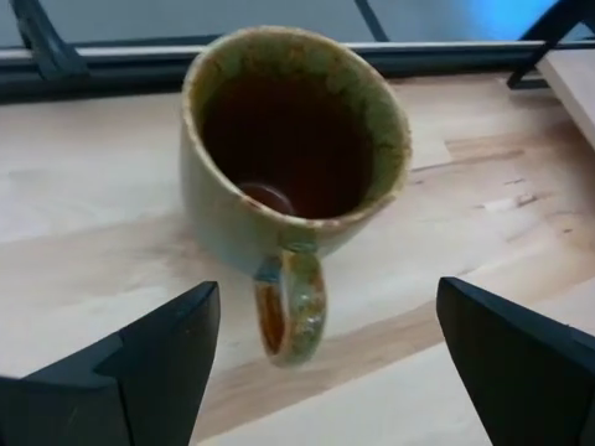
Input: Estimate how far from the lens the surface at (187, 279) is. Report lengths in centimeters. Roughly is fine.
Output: 23 cm.
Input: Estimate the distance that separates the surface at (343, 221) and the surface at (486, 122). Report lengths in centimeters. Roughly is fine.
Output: 31 cm.
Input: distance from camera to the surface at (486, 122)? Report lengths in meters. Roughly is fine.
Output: 0.39 m.
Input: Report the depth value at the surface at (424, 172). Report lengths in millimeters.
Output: 333 mm.
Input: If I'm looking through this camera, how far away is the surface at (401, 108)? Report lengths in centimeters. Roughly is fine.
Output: 18 cm.
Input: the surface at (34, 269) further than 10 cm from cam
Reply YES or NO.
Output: YES.
